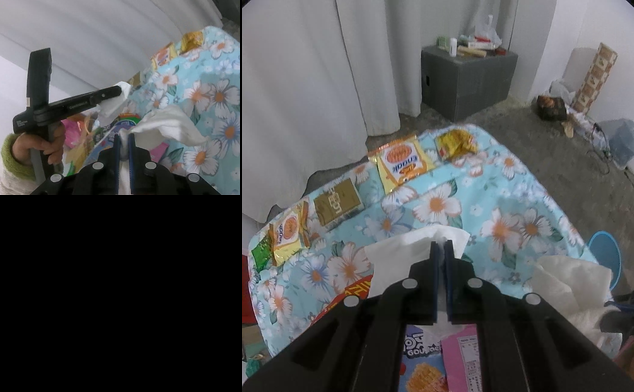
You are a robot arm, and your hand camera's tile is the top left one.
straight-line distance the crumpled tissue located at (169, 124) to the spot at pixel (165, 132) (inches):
0.4
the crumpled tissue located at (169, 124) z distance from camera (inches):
5.5
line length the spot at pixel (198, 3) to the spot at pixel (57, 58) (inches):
46.0
